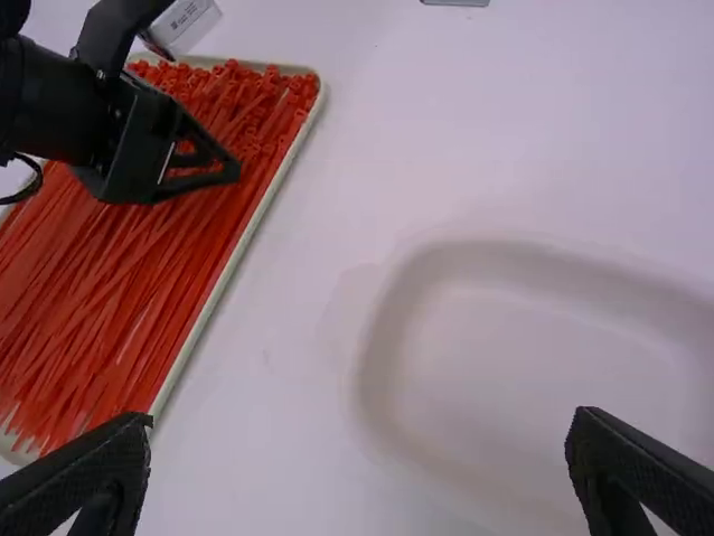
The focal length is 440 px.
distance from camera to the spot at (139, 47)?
483 millimeters.
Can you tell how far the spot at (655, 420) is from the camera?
223 millimeters.
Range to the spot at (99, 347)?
318 millimeters.
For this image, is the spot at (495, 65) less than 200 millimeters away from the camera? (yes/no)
No.
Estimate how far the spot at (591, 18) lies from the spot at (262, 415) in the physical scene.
393 millimeters.
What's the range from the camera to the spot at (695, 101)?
297 millimeters.
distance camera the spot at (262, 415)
280 millimeters.
